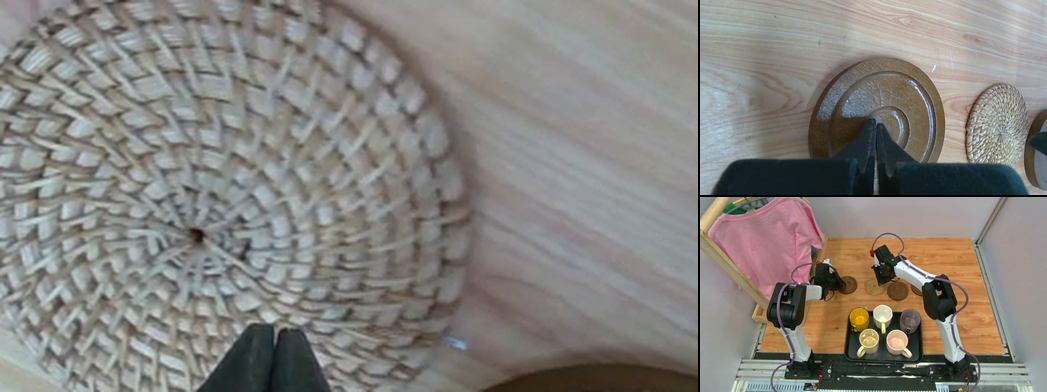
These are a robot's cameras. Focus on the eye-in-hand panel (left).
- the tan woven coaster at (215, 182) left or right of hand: Left
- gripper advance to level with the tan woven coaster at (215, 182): 3 centimetres
